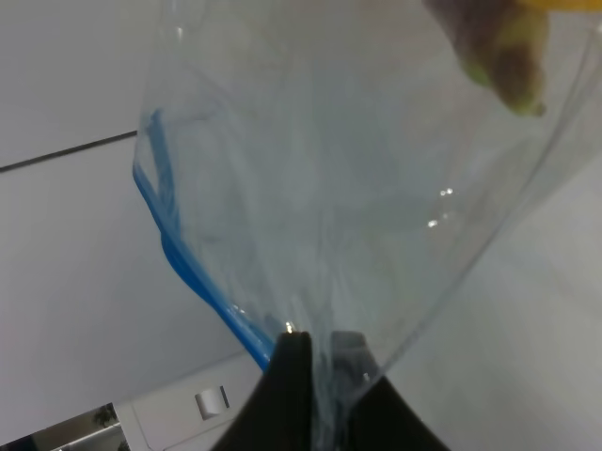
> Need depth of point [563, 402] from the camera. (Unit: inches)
12.8 inches.
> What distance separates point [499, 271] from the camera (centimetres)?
34.8 centimetres.
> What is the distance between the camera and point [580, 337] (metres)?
0.297 metres.
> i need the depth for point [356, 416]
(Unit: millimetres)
85 millimetres.
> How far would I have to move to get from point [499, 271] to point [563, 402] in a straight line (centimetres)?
8.2 centimetres.
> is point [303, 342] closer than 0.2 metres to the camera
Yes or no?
Yes.
